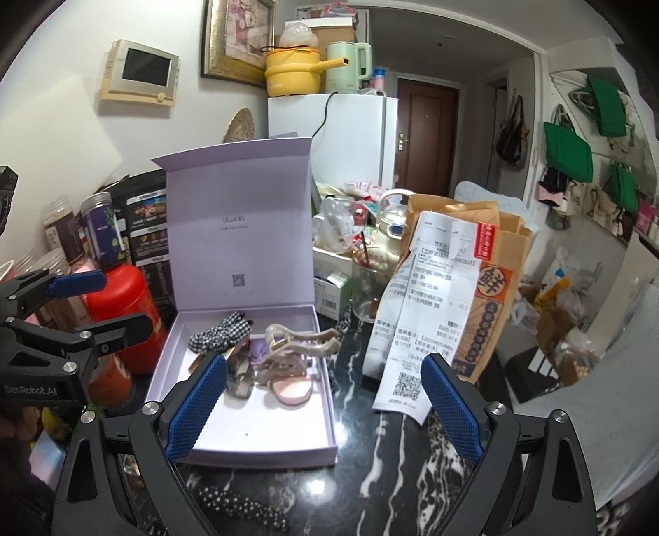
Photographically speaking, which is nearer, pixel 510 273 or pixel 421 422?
pixel 510 273

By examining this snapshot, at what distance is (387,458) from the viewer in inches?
9.21

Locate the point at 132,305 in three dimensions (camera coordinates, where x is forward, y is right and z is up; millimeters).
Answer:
(261, -250, -31)

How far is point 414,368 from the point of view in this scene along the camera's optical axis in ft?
0.906

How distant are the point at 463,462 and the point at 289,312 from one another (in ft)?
1.071

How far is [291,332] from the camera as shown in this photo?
0.300 metres

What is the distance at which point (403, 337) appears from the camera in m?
0.281

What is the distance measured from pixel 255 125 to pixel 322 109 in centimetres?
31.2

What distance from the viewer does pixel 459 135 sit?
8.994 feet

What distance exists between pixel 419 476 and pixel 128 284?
1.394 ft

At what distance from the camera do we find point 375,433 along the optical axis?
26.4 cm

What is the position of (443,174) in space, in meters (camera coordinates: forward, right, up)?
(3.201, 1.753, 1.581)

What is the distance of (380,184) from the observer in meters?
0.921

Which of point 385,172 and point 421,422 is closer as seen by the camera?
point 421,422

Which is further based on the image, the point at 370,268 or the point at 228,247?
the point at 370,268

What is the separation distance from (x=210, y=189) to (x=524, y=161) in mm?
2072

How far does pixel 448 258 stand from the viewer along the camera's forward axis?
0.822ft
